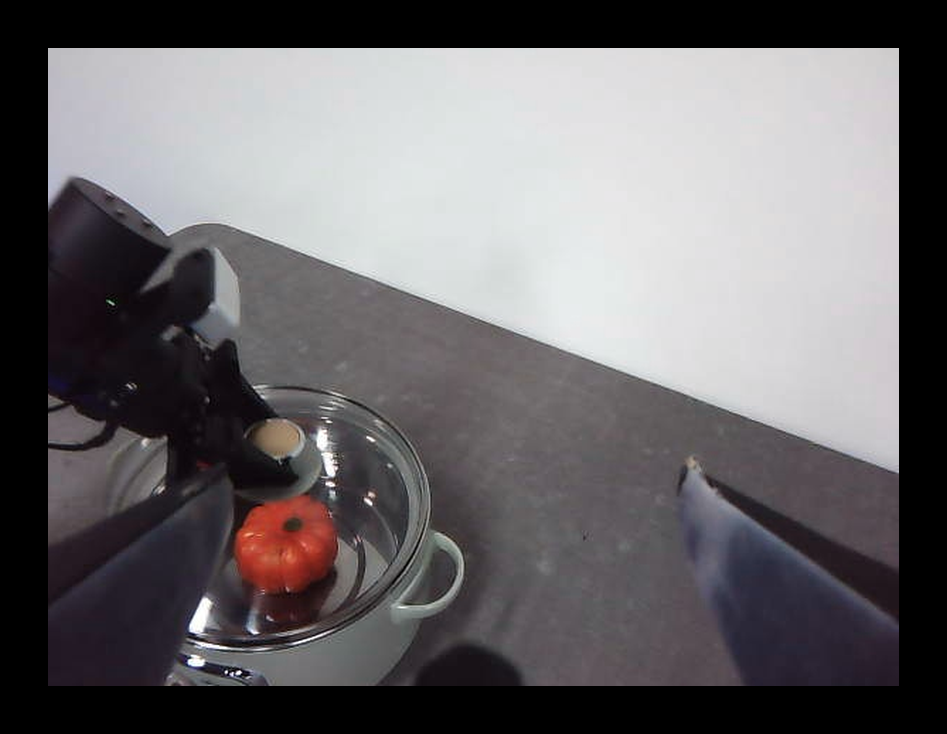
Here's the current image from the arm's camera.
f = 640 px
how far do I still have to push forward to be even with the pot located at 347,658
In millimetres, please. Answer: 223
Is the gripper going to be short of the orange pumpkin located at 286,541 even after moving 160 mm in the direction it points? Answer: Yes
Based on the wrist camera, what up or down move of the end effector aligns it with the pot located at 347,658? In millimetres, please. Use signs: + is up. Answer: -282
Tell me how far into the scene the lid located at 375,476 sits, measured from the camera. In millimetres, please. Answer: 566
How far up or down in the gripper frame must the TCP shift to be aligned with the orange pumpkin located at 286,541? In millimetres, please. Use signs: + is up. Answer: -243
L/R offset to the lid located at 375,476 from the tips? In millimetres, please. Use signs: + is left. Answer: +71
